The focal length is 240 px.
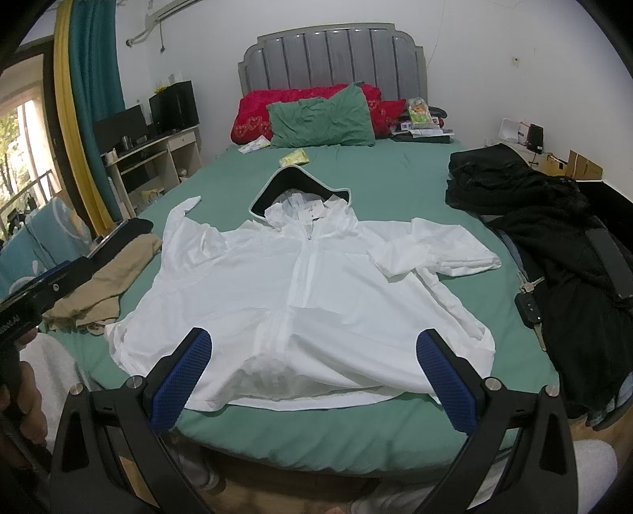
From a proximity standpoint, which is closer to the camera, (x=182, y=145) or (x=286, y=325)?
(x=286, y=325)

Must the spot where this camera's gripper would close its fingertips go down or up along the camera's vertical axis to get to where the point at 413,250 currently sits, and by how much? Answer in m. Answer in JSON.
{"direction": "up", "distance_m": 0.056}

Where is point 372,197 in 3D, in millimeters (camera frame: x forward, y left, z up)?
(612, -150, 167)

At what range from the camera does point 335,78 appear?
1483 millimetres

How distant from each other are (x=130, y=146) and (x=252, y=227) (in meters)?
1.69

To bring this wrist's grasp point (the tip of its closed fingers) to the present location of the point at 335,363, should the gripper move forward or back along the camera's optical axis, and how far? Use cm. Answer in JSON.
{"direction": "forward", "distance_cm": 9.4}

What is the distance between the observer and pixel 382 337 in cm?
29.0

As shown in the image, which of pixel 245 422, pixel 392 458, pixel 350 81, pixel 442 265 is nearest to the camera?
pixel 392 458

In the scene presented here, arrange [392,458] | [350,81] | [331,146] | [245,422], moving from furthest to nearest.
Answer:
[350,81] → [331,146] → [245,422] → [392,458]

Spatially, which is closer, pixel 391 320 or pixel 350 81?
pixel 391 320

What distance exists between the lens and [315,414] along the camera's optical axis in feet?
0.73

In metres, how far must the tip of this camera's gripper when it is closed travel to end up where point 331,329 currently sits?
0.13

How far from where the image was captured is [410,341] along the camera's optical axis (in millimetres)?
276

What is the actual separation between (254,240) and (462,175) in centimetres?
57.2

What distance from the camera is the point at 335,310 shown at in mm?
334

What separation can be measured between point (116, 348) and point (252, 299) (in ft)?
0.84

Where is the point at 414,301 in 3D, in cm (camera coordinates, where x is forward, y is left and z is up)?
(32.7, -14.2, -5.7)

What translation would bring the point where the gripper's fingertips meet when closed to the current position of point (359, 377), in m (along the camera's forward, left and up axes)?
(0.094, -0.044, -0.080)

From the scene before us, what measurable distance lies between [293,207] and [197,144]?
1.90 m

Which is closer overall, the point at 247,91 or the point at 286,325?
the point at 286,325

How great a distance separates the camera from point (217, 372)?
9.22 inches

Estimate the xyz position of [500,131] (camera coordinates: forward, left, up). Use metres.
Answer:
(1.468, -1.652, 1.161)

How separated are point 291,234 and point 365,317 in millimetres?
254

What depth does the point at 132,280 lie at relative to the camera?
0.45 meters

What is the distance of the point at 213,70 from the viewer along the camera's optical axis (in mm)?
1477

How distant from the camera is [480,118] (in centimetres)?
150.0

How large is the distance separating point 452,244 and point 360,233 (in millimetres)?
182
